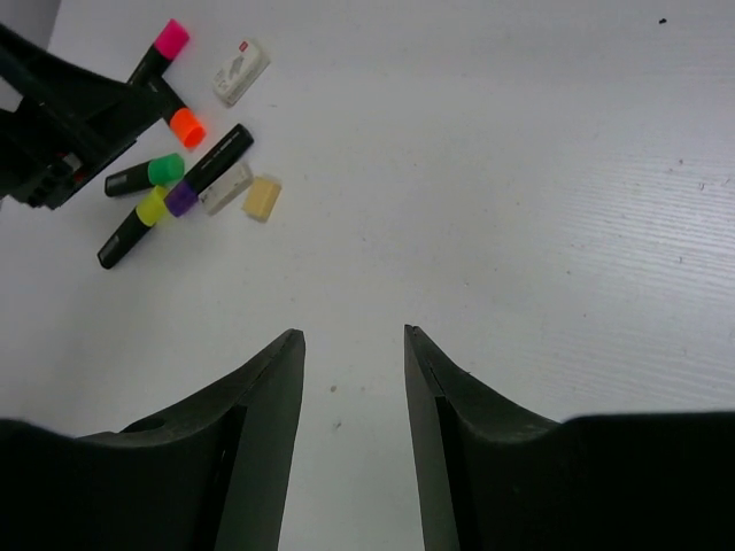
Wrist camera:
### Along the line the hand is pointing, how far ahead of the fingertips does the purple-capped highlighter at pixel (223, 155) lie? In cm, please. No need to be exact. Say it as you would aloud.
twenty-six centimetres

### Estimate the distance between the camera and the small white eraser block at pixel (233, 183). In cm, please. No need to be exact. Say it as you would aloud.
forty centimetres

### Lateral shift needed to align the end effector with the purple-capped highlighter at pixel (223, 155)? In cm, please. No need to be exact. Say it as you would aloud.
twelve centimetres to the left

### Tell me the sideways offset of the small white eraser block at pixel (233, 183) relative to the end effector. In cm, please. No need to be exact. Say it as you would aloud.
eleven centimetres to the left

